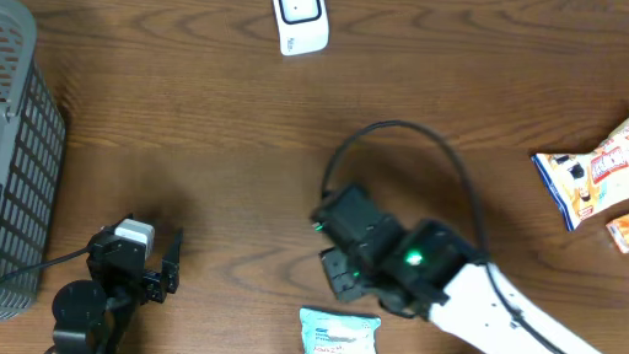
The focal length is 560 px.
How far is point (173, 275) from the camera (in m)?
0.73
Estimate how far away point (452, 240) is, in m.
0.50
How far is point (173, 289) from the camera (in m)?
0.76
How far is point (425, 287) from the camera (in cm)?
48.7
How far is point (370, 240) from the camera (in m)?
0.56
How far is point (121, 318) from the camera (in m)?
0.68
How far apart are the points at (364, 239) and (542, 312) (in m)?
0.17
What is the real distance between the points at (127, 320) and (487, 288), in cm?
42.6
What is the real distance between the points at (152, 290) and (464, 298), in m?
0.41
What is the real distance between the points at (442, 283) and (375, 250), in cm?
8.5
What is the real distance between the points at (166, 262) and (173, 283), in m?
0.04
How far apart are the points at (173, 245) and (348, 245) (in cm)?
26.8
